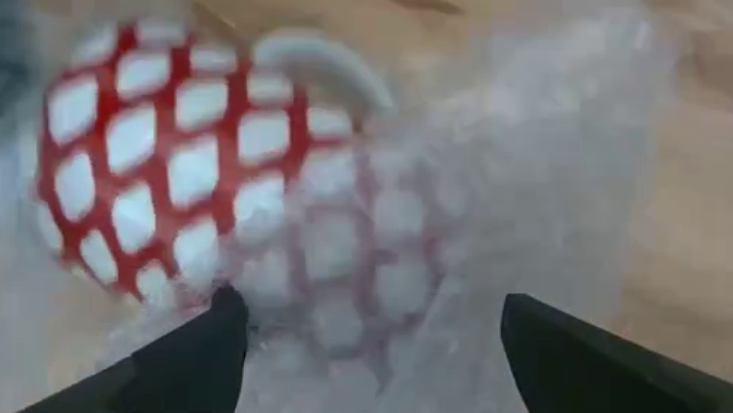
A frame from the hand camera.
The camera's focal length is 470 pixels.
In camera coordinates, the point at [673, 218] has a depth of 16.2 cm.
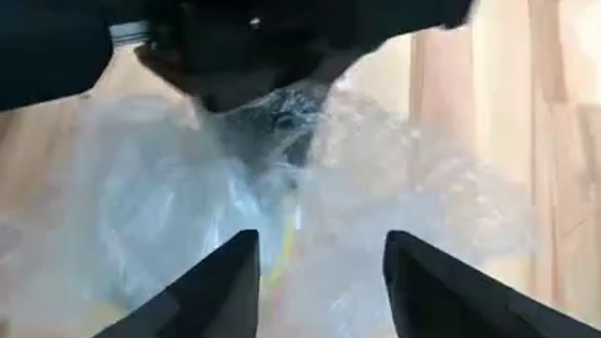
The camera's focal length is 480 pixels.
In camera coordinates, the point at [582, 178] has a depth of 31.1 cm.
